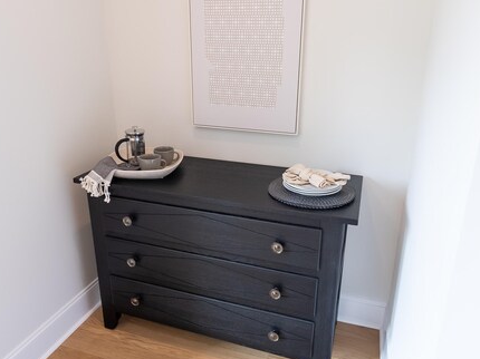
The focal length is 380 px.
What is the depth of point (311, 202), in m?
1.353
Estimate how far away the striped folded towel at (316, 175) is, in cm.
143.8
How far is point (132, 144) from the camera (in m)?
1.608
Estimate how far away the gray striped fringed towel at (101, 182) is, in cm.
151.9
